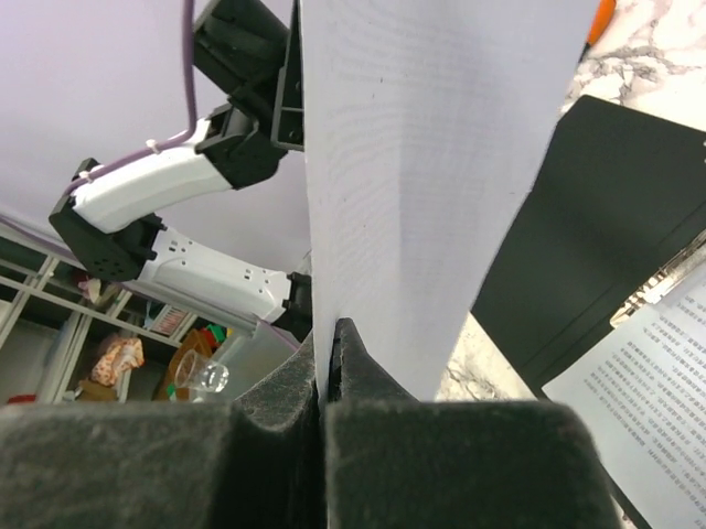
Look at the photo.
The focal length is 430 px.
<question>the depth at the surface at (97, 321)? Use meters. Digits only.</question>
<answer>2.58</answer>
<question>How far does the surface at (531, 213) lie from the point of view of this shot? Use meters. Digits only.</question>
<answer>0.56</answer>
<question>Along the viewing direction, how far away is the surface at (189, 319)? Use meters. Digits only.</question>
<answer>2.62</answer>
<question>In three-dimensional space, how far apart are the surface at (189, 319) and the surface at (463, 487)? Use meters. Digits only.</question>
<answer>2.80</answer>
